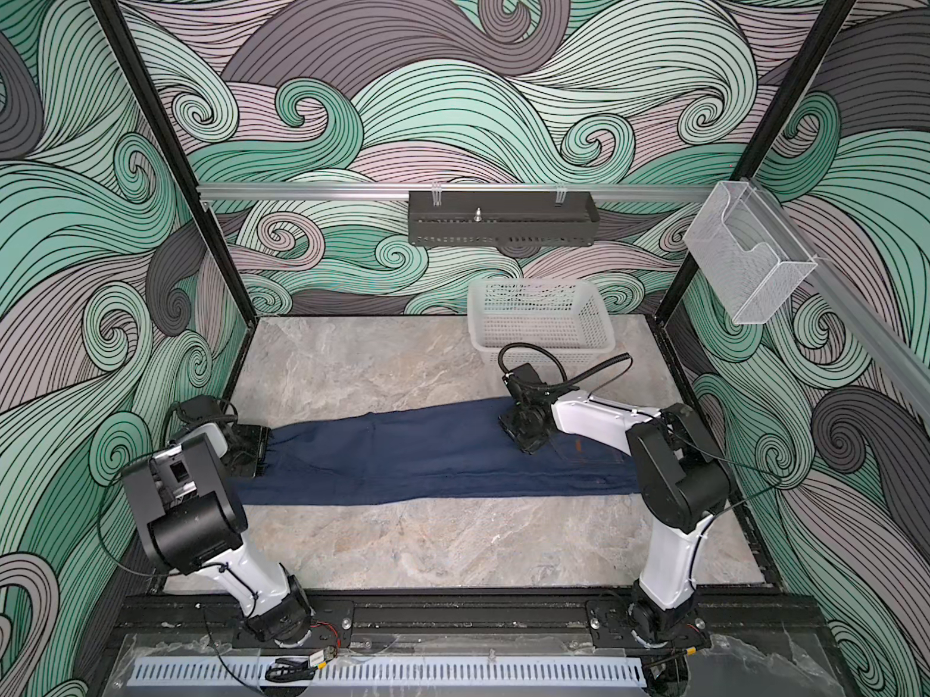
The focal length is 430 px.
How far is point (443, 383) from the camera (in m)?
1.10
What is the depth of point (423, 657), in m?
0.72
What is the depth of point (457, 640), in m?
0.74
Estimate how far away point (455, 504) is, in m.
0.89
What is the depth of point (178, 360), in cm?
95.0
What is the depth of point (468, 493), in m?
0.91
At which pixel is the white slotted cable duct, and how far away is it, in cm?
(217, 671), 70.7 cm
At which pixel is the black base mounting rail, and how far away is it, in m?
(368, 622), 0.758 m
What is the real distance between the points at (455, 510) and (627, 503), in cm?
35.8
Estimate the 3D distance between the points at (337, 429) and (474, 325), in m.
0.42
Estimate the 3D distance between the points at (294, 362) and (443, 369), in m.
0.39
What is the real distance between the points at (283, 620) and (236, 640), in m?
0.12
